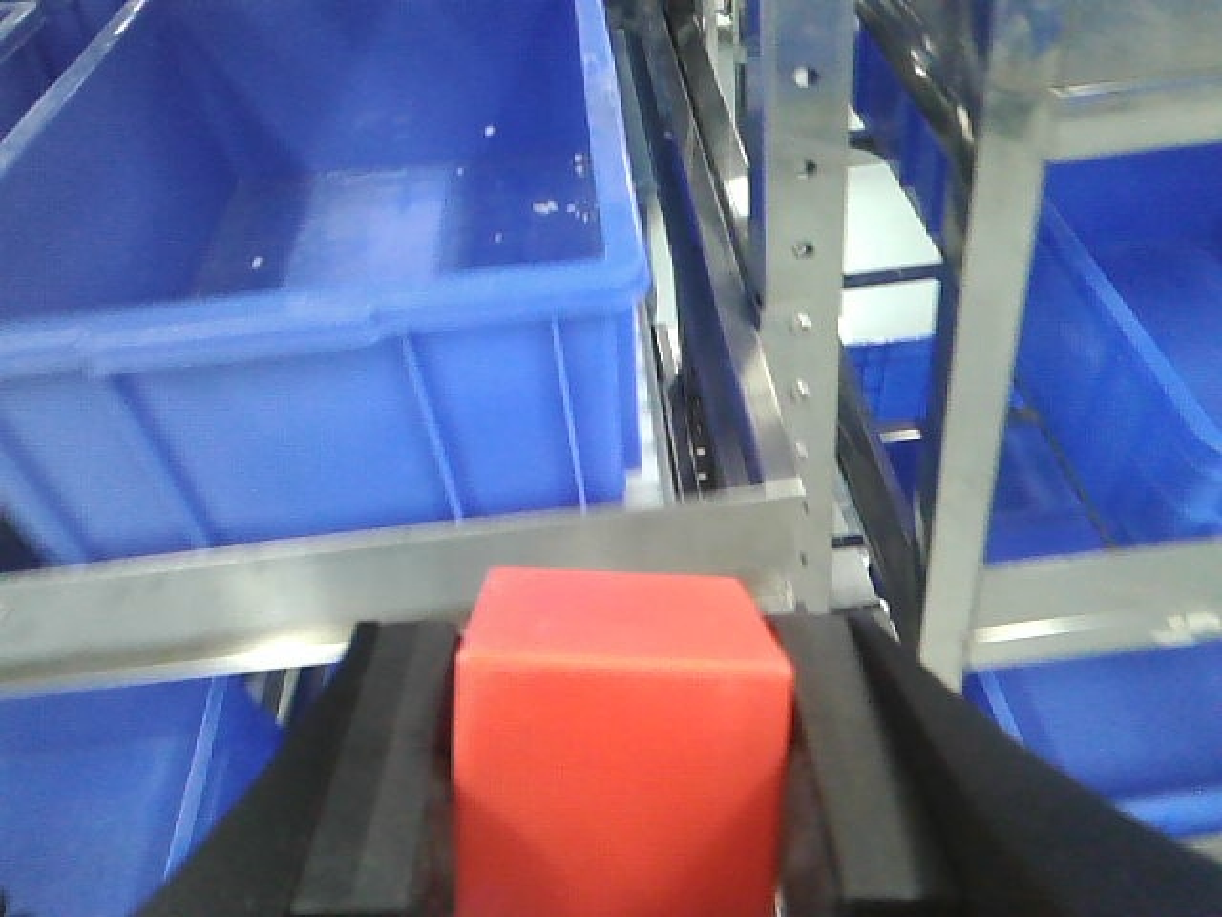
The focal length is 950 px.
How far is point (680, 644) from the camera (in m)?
0.10
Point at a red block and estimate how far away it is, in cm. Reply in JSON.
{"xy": [619, 755], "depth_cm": 9.5}
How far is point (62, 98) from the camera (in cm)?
58.2
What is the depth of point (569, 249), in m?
0.73
